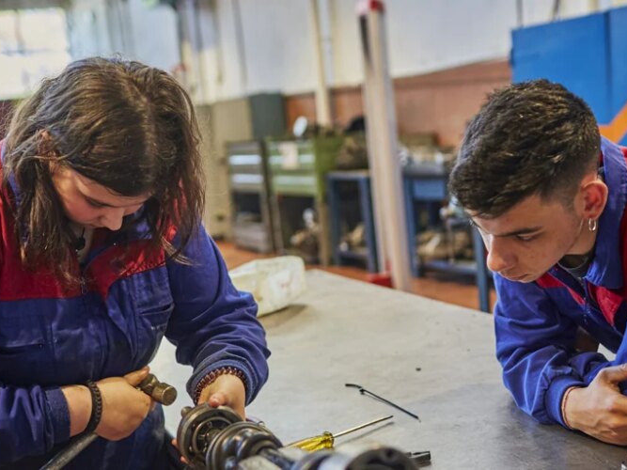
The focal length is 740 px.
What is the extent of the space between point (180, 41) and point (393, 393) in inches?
237

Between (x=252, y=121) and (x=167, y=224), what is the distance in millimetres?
4583

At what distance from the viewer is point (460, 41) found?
3919 mm

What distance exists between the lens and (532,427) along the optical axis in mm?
1123

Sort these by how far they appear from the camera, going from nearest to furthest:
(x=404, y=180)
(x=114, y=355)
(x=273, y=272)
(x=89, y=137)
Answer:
1. (x=89, y=137)
2. (x=114, y=355)
3. (x=273, y=272)
4. (x=404, y=180)

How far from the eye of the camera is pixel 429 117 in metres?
4.27

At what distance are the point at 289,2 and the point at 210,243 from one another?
443 centimetres

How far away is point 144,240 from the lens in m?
1.08

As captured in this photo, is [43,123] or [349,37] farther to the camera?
[349,37]

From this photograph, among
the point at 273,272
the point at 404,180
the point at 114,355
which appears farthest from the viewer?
the point at 404,180

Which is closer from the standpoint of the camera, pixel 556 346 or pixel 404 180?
pixel 556 346

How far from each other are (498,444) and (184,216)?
572 mm

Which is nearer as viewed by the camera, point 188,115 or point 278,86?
point 188,115

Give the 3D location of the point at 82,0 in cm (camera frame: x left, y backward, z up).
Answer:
(266, -853, 270)

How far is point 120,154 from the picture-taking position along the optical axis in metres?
0.89

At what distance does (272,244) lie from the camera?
17.2 feet

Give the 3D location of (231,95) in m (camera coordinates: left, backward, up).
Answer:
(0.71, -6.43, 1.22)

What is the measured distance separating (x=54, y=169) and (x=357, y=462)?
55cm

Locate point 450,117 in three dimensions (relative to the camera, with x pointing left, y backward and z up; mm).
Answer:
(-764, -4102, 657)

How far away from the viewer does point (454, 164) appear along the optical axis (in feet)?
3.30

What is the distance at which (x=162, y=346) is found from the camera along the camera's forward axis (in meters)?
1.82

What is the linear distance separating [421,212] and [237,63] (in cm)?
273

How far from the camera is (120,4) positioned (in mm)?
7864
